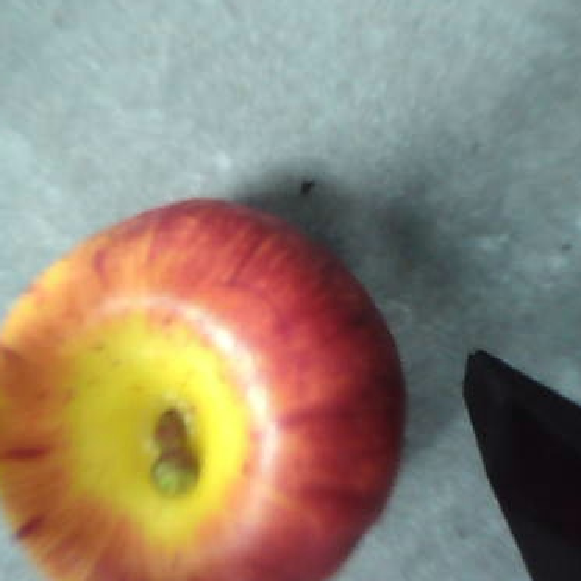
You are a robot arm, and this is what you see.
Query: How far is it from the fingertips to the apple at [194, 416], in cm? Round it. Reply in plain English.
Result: The distance from the fingertips to the apple at [194, 416] is 2 centimetres.
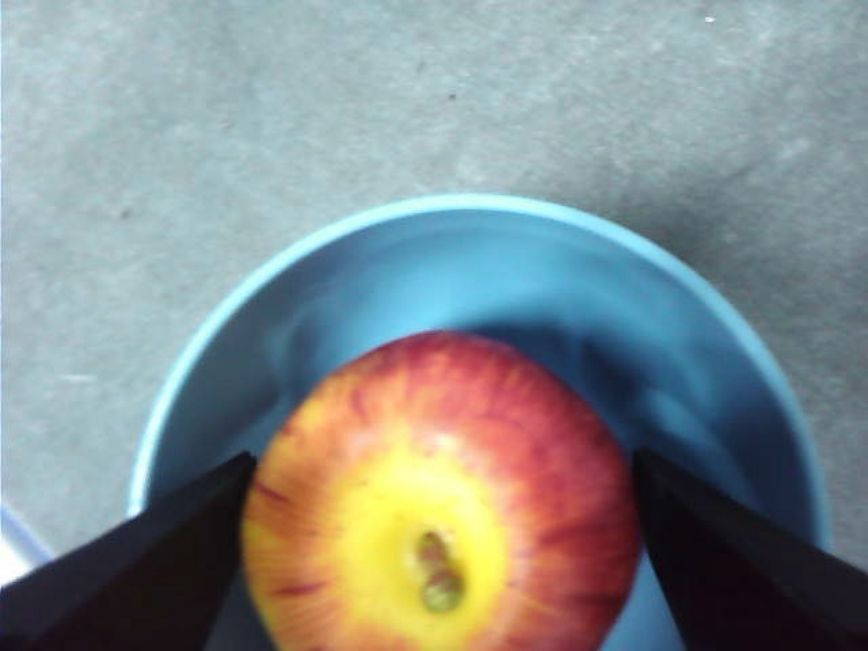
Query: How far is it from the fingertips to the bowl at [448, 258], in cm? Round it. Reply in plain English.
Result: The distance from the fingertips to the bowl at [448, 258] is 4 centimetres.
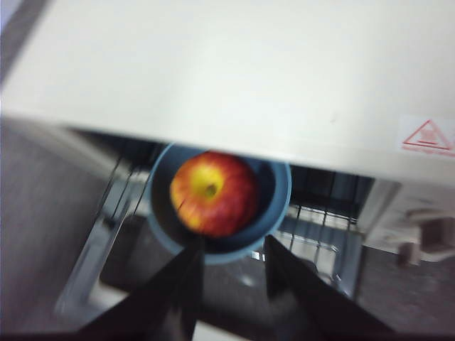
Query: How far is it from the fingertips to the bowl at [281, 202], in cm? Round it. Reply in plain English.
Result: The distance from the fingertips to the bowl at [281, 202] is 13 centimetres.
